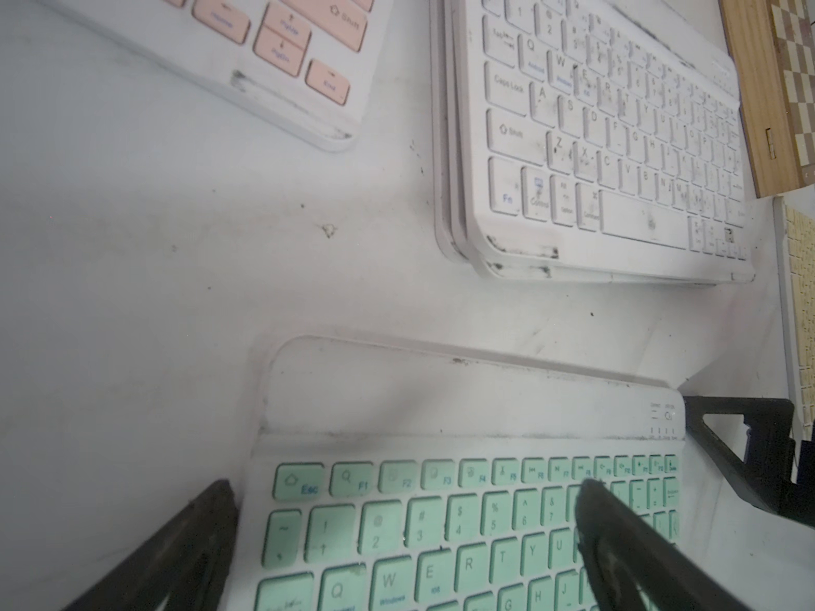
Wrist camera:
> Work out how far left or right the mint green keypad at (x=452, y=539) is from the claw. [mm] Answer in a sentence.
The horizontal offset in the image from the tool tip to the mint green keypad at (x=452, y=539) is 16 mm right.
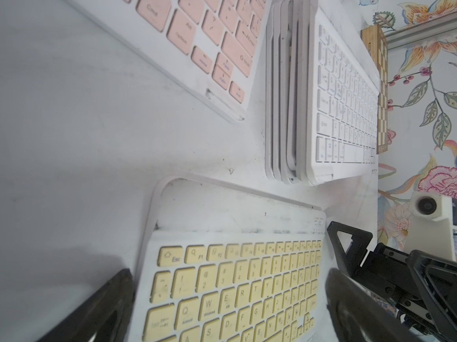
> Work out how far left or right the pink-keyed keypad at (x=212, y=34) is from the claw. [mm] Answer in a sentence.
The horizontal offset in the image from the tool tip to the pink-keyed keypad at (x=212, y=34) is 12 mm left.
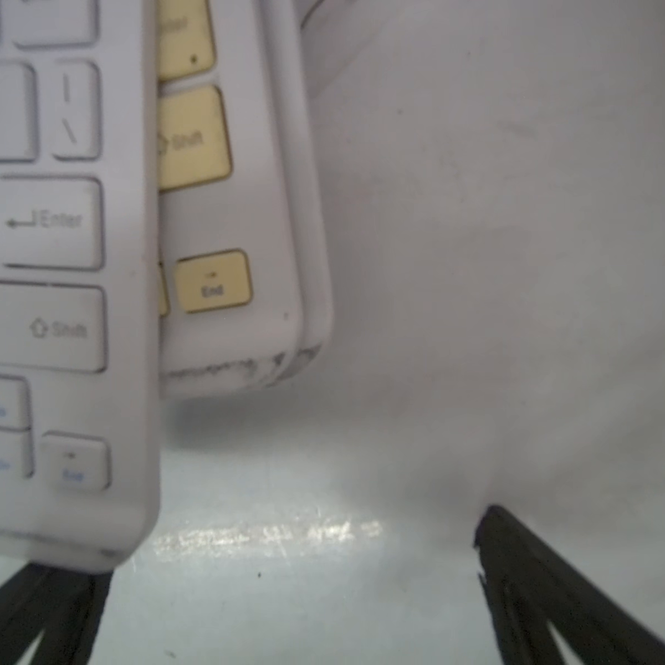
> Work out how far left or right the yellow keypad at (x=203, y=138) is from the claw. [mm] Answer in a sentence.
The horizontal offset in the image from the tool tip to the yellow keypad at (x=203, y=138) is 17 mm left.
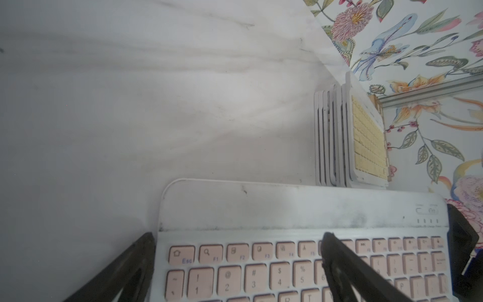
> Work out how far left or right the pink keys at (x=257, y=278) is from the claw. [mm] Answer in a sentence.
The horizontal offset in the image from the tool tip to the pink keys at (x=257, y=278) is 12 mm right.
